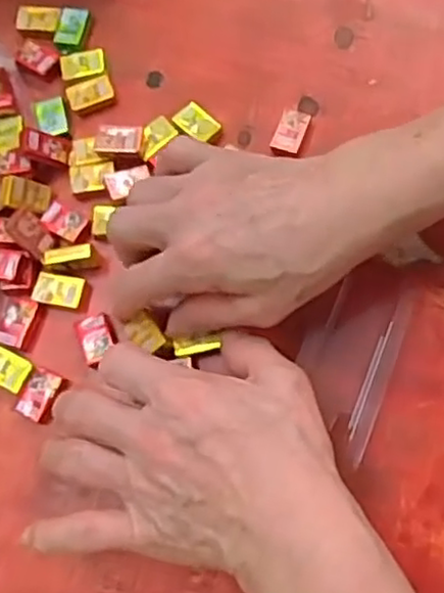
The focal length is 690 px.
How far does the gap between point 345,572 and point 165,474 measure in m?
0.084

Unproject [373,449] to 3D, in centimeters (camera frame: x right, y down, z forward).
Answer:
(7.6, 7.6, 33.9)

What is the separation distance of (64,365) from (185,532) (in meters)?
0.125

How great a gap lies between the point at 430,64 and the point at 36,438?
30.2 cm

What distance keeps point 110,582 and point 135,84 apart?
275 millimetres

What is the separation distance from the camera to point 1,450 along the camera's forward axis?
37.7cm

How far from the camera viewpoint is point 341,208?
306mm

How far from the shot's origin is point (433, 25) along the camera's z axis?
402mm

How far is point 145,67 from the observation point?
42.6cm

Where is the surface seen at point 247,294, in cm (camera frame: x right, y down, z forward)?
(1.3, -0.1, 32.0)

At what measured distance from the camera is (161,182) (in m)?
0.346

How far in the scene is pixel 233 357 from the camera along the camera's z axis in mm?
329

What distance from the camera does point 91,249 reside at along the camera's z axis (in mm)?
390

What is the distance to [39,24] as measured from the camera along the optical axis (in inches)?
17.28

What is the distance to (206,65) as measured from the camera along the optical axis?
1.368ft

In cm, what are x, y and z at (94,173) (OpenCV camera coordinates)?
(-6.9, -6.9, 39.8)
